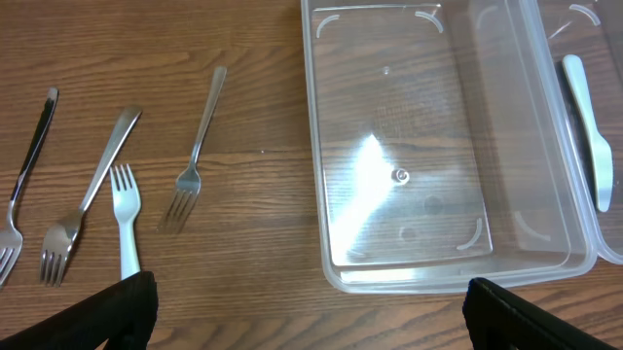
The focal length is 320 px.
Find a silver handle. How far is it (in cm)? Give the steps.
Pixel: (130, 113)
Edge pixels: (85, 194), (135, 106)
Size in the image = sqrt((135 - 85)**2 + (194 - 106)**2) = 101 px
Physical size ~ 10.0 cm
Depth = focal length * physical size / size in the image = 320 * 10.0 / 101 = 31.7 cm
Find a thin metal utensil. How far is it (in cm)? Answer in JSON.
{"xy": [180, 205], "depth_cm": 30.5}
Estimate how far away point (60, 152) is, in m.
0.315
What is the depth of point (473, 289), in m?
0.091
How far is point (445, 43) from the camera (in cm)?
36.0
